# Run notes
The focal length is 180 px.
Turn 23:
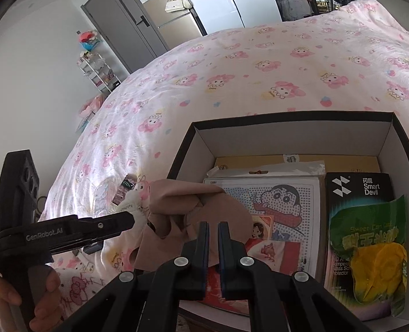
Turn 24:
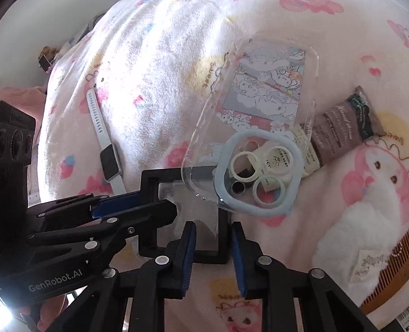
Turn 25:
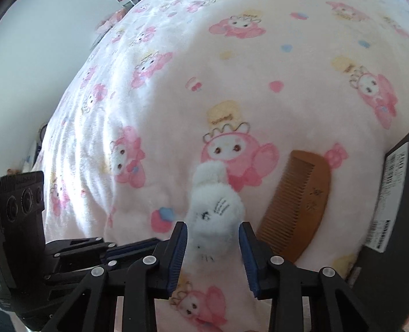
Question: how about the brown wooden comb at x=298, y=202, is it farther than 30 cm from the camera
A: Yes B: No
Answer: B

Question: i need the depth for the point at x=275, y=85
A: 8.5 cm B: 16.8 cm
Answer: B

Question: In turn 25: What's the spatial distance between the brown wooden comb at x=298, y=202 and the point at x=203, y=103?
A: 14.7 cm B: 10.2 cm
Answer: A

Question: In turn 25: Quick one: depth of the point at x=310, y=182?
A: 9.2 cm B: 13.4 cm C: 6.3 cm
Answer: B

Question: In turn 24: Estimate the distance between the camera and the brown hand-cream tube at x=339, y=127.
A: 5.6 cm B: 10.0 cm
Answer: B

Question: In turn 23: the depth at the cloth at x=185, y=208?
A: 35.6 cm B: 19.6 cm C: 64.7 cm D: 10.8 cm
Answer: B

